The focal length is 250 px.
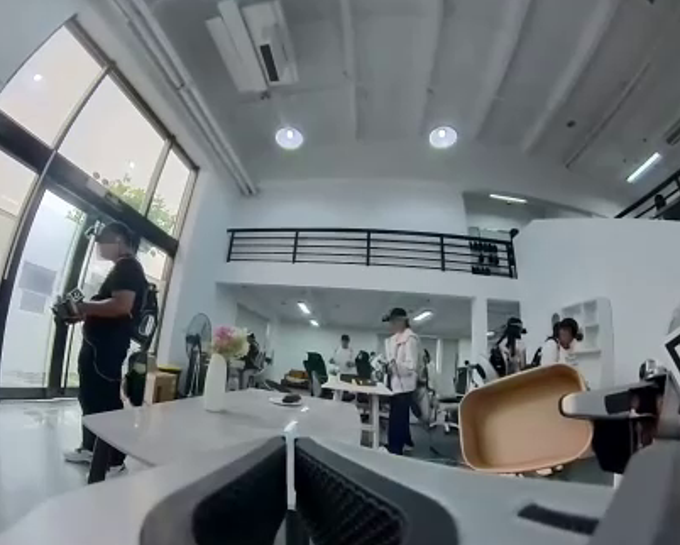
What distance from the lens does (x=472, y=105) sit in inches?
181.42

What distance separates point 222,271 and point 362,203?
10.344 ft

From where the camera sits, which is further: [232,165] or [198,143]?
[232,165]

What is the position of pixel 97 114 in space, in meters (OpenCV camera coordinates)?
(-2.801, -2.137, 2.077)

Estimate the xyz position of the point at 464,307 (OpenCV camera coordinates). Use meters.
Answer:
(2.817, 0.713, 5.650)

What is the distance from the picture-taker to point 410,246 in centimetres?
504.2

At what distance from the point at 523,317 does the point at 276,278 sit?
463.9 centimetres

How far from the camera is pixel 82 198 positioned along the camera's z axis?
1.98 meters

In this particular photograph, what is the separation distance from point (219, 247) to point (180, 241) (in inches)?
38.35

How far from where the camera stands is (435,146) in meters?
4.51

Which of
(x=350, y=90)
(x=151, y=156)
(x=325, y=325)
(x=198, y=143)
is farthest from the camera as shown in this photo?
(x=325, y=325)

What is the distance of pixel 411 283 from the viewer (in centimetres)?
460.4

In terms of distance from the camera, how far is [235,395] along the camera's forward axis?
1059mm

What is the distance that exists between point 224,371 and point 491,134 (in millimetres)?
6812

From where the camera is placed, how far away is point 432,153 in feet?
18.15

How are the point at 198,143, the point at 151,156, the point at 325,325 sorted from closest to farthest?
the point at 151,156 < the point at 198,143 < the point at 325,325

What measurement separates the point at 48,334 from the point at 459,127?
7.57m

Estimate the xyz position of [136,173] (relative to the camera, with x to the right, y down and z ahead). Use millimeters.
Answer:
(-2787, -1544, 2867)

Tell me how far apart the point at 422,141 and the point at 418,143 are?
10.6cm

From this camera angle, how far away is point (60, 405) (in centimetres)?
142.3

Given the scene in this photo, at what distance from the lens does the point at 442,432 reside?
3.31 m

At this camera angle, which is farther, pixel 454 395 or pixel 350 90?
pixel 350 90

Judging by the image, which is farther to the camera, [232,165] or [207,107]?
[232,165]
